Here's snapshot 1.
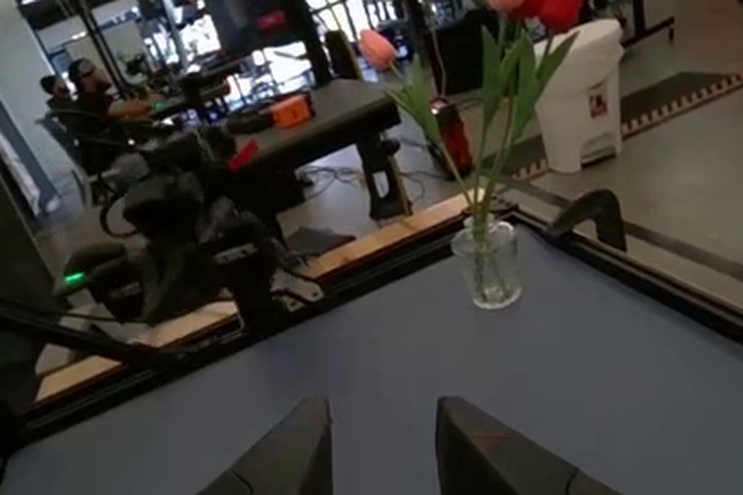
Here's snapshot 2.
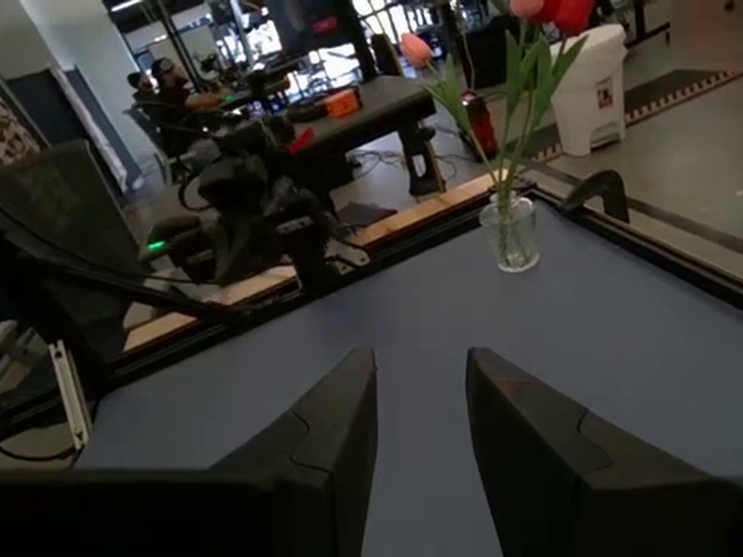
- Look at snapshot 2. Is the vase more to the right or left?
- Right
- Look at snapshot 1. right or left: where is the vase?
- Right
